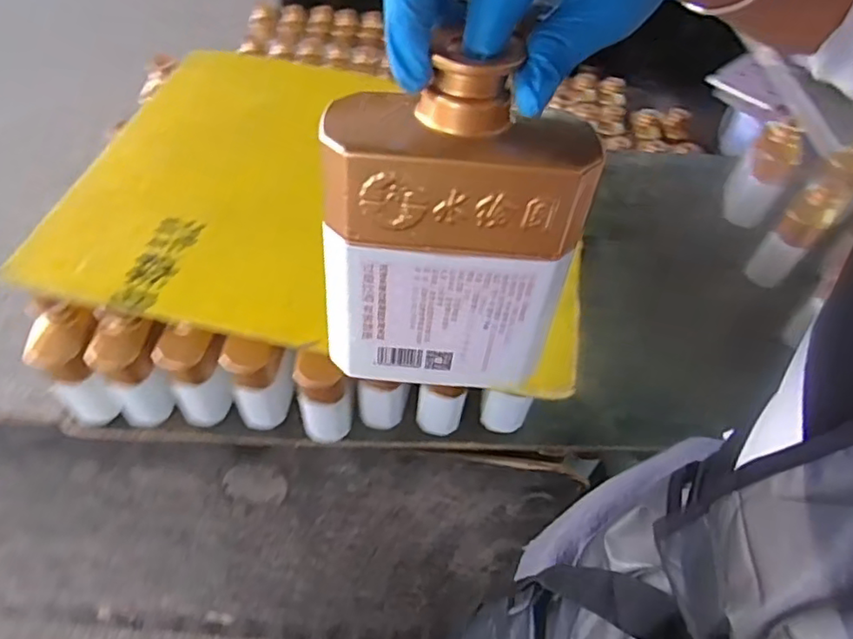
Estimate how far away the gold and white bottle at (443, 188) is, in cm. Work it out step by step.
Edges: (447, 31), (447, 386)
Physical size ~ 15.9 cm
Size in the image = 386 - 31 = 355 px
Focal length ~ 600 px
Distance from the camera = focal length * physical size / size in the image = 600 * 15.9 / 355 = 26.9 cm
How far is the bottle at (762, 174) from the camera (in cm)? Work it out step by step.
Edges: (794, 125), (729, 222)
Physical size ~ 18.9 cm
Size in the image = sqrt((794 - 729)**2 + (222 - 125)**2) = 117 px
Distance from the camera = focal length * physical size / size in the image = 600 * 18.9 / 117 = 96.9 cm
